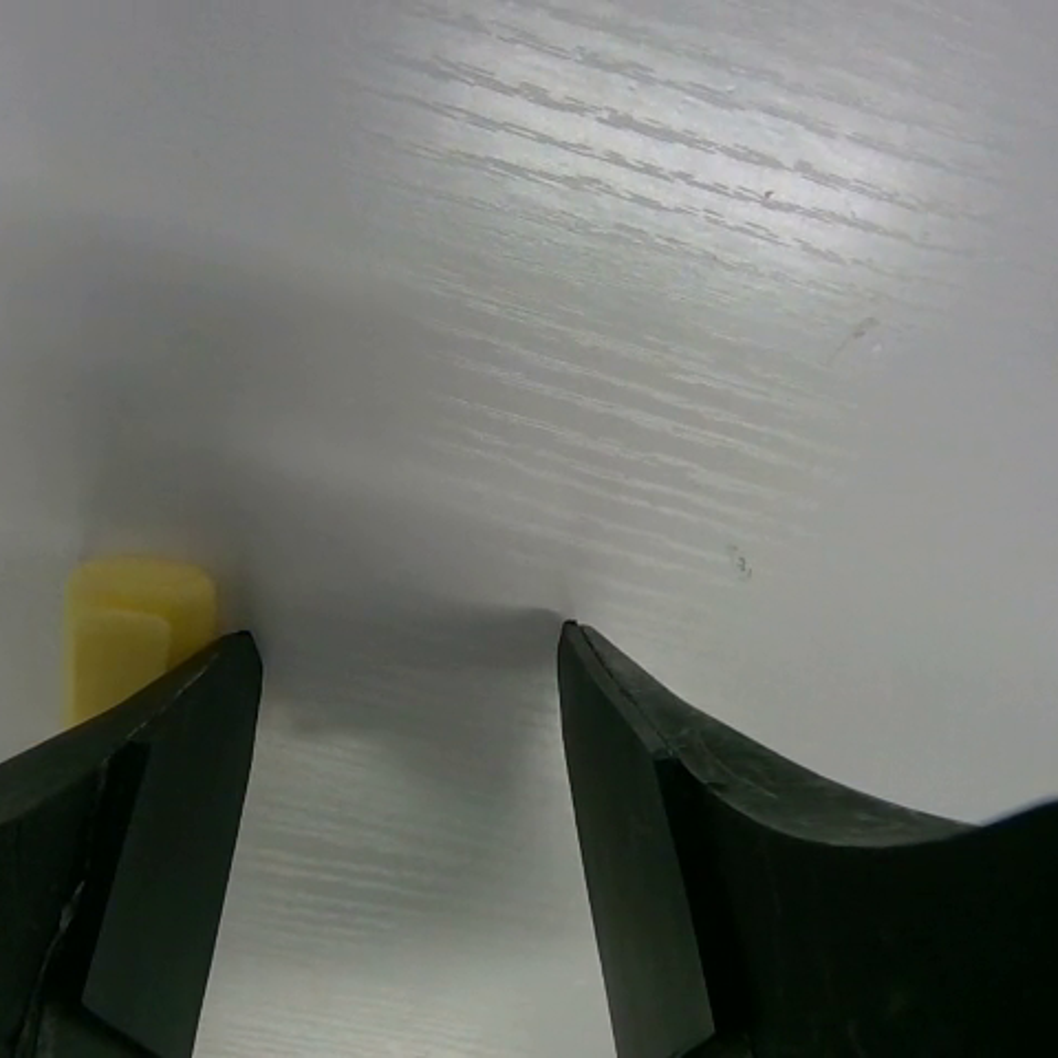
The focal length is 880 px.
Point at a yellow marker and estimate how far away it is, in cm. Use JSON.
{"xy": [142, 616], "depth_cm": 13.6}
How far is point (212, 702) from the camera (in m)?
0.119
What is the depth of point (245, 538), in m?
0.145
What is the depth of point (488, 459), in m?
0.144
